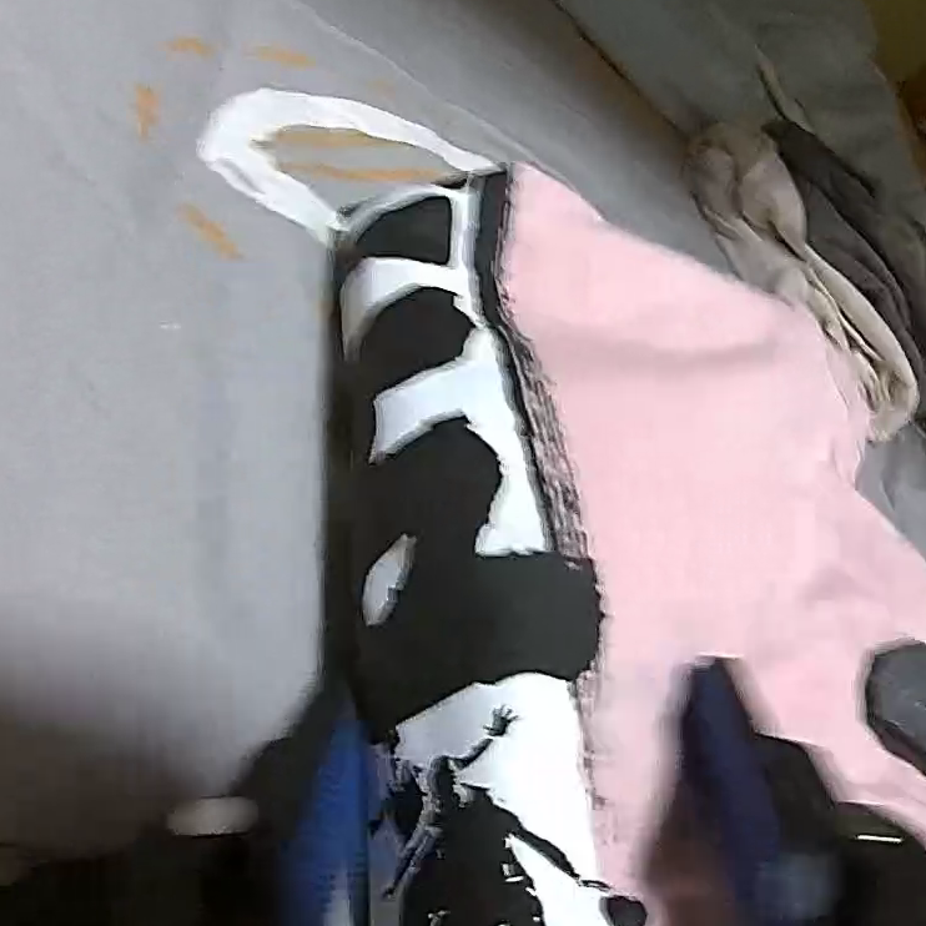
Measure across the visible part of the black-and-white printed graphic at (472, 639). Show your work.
Physical span: about 3.7 cm
Opposite edges: (352, 663), (602, 615)
Span in pixels = sqrt((602 - 352)^2 + (663 - 615)^2) = 255 px
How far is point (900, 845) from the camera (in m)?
0.074
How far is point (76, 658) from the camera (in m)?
0.081
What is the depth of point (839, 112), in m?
0.644
